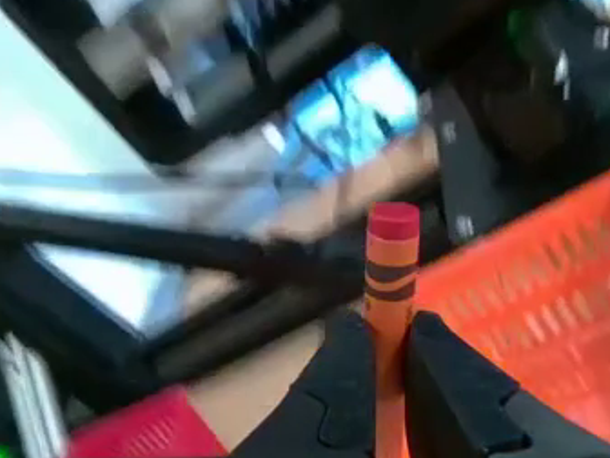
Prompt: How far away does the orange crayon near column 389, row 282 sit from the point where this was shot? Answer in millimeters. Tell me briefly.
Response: Around 96 mm.

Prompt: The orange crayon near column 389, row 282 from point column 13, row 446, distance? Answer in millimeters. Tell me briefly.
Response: My estimate is 592 mm.

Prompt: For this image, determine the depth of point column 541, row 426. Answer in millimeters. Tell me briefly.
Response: Maybe 62 mm.

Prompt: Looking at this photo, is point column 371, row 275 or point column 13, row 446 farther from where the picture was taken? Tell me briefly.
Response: It would be point column 13, row 446.

